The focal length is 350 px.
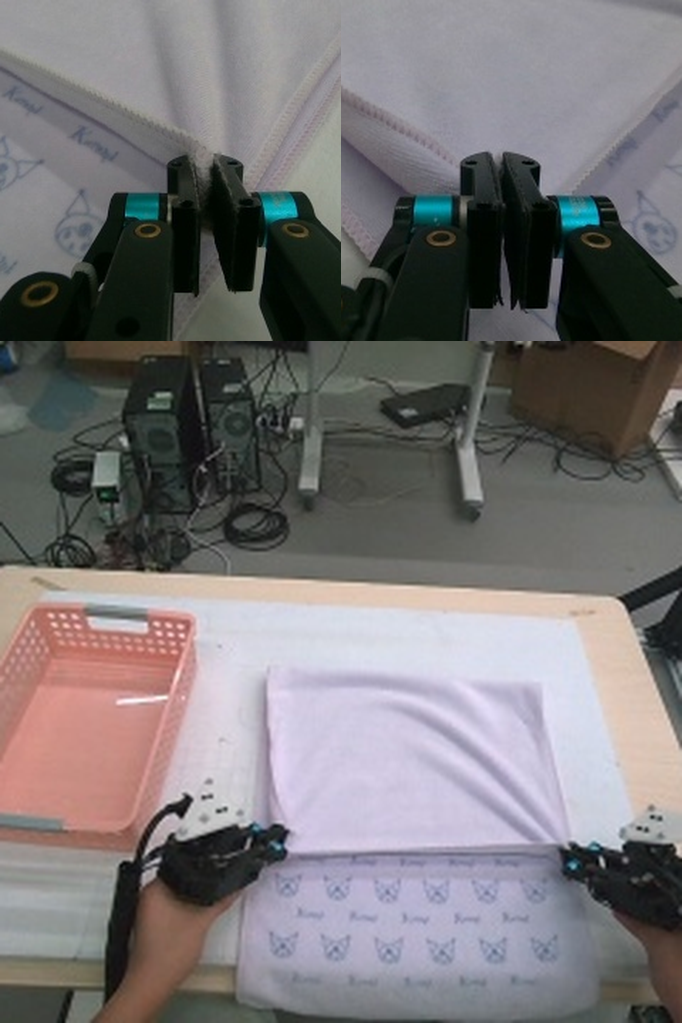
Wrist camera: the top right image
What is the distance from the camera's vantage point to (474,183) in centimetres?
9.1

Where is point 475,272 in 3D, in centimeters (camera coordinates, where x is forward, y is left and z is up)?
(8.1, 0.8, -2.4)

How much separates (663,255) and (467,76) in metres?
0.124

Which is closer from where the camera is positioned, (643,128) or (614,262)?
(614,262)

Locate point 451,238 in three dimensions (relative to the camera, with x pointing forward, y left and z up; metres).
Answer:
(0.071, 0.012, -0.014)

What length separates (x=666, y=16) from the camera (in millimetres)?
304

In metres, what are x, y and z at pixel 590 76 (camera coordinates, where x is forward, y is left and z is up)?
(0.219, -0.047, 0.057)

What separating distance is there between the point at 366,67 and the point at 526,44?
0.100 m

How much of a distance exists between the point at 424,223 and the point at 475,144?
0.259 feet

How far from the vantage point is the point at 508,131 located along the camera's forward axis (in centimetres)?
17.0

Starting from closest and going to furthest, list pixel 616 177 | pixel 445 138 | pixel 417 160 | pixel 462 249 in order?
pixel 462 249, pixel 417 160, pixel 445 138, pixel 616 177

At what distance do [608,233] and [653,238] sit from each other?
0.300ft

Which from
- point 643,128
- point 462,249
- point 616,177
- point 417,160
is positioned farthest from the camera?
point 643,128

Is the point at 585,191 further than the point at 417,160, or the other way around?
the point at 585,191

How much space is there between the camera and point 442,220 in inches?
3.20

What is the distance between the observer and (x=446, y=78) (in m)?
0.178

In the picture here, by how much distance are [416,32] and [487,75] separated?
0.048m

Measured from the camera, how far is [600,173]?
0.173 meters

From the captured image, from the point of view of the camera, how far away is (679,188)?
18.3cm

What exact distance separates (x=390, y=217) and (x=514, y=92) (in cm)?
10.0

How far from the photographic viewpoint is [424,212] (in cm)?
8.1

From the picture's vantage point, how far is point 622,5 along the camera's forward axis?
29.2 cm

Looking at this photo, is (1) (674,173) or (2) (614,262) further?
(1) (674,173)
